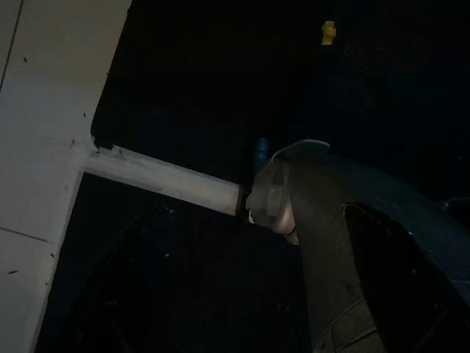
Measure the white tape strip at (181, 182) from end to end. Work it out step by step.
Physical size ≈ 32.9 cm
Edge pixels: (88, 155), (240, 200)
Apparent size = sqrt((240 - 88)^2 + (200 - 155)^2) = 159 px
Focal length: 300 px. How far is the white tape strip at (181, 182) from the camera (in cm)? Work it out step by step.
Depth = focal length * physical size / apparent size = 300 * 32.9 / 159 = 62.1 cm
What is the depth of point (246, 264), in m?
0.687
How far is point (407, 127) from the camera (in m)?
0.689
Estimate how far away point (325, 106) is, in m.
0.652
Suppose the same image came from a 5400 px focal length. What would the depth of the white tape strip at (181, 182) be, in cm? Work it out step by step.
Depth = focal length * physical size / apparent size = 5400 * 32.9 / 159 = 1117.4 cm
